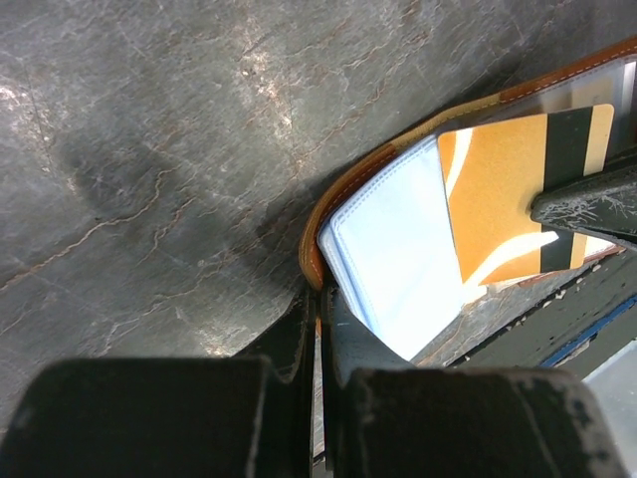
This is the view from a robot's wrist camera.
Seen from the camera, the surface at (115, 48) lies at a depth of 10 cm.
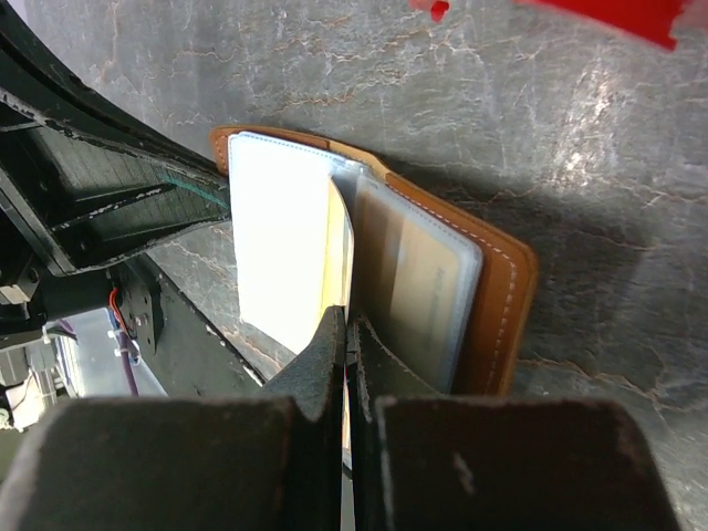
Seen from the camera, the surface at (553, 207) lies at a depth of 11 cm.
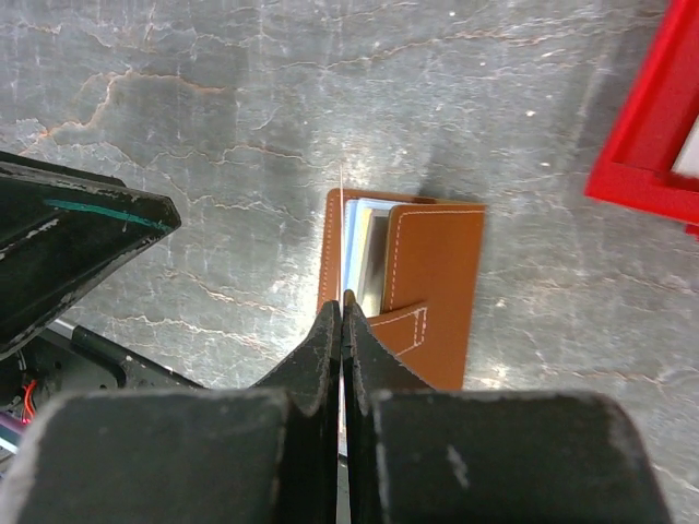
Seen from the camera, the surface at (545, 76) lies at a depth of 20 cm.
